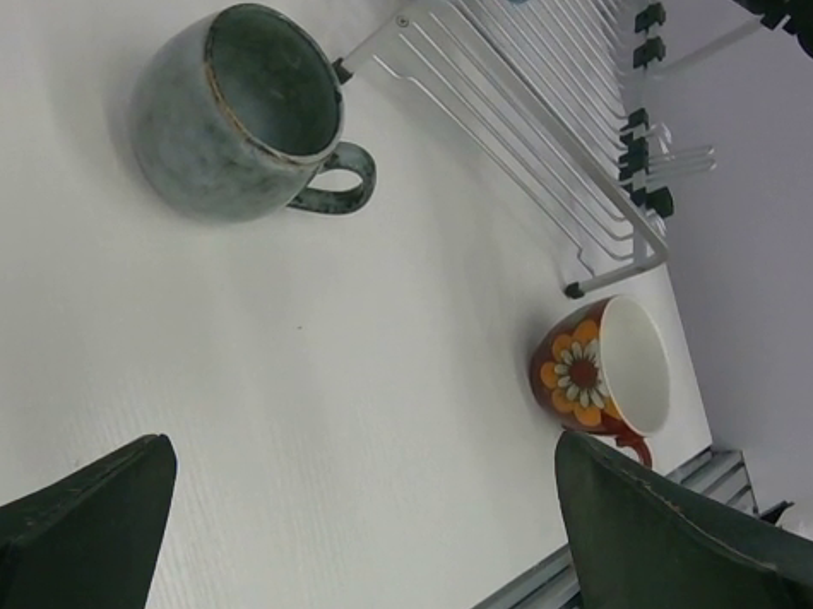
**Should a rope on the breakable grey mug seen at column 252, row 141 be pulled rightwards to centre it in the frame?**
Yes.

**To put the breakable grey mug seen at column 252, row 141 dead centre, is aiming the camera a bit more to the right the correct fix?**
No.

